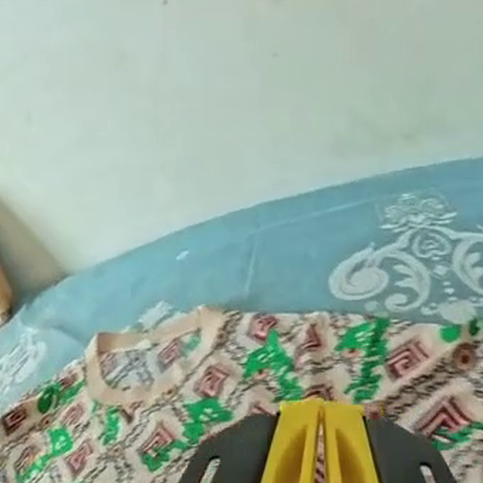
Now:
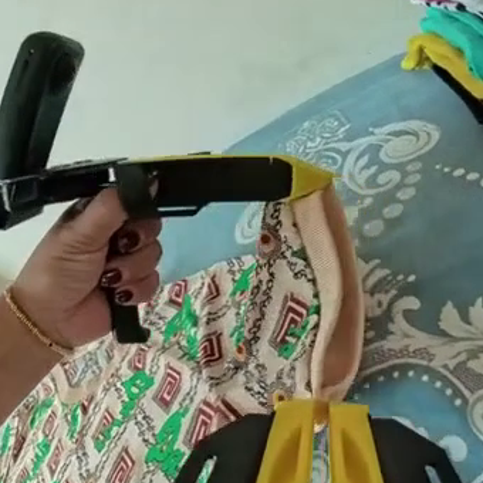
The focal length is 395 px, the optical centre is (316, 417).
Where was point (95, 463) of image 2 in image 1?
[145, 482]
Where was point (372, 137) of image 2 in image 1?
[481, 235]
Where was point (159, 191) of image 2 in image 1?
moved
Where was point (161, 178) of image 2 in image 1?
moved
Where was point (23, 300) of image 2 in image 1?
moved
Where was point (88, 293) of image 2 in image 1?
moved
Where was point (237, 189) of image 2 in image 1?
moved
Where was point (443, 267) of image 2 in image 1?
out of view
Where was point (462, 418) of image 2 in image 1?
out of view
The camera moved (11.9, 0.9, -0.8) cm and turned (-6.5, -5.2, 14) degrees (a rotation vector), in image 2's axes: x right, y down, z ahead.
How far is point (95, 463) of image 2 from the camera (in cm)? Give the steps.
Match in image 1: (145, 482)
Lens distortion: too large to triangulate
Estimated depth: about 39.6 cm
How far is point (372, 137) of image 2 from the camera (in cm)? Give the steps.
Match in image 1: (481, 235)
Lens distortion: too large to triangulate
Estimated depth: about 41.6 cm
